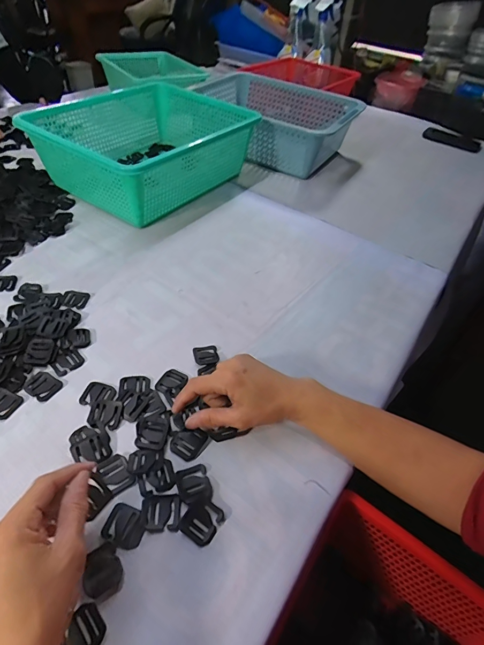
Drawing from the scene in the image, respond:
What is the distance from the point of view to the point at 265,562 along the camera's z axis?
0.312 metres

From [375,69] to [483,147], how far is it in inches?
17.17

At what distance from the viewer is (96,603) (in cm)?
28.6

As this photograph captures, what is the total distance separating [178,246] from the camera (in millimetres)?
628

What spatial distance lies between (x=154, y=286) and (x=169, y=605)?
392mm

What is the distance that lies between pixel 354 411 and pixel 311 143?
61.4 cm

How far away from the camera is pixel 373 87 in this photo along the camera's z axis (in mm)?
1230

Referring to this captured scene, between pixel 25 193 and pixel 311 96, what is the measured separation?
72.6 centimetres

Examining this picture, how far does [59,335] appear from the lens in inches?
18.18

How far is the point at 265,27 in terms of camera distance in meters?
1.378

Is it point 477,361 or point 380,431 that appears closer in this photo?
point 380,431

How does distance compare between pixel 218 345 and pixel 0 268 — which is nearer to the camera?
pixel 218 345

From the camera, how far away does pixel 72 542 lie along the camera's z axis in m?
0.254

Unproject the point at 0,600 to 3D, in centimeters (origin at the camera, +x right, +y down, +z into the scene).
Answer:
(-14.5, 16.7, 22.0)

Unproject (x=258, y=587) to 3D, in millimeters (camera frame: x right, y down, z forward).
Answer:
(13, 218, 299)

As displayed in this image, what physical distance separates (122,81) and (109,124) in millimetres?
293

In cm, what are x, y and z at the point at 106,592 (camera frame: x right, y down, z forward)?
(-10.8, 21.6, 29.1)

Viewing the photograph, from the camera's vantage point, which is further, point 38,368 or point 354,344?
point 354,344

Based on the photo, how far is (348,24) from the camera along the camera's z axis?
1177 millimetres

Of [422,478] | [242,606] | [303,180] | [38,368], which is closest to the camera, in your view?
[242,606]

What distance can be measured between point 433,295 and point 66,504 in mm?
562

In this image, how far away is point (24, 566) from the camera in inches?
9.05

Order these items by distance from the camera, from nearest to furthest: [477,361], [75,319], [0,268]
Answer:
[75,319], [0,268], [477,361]
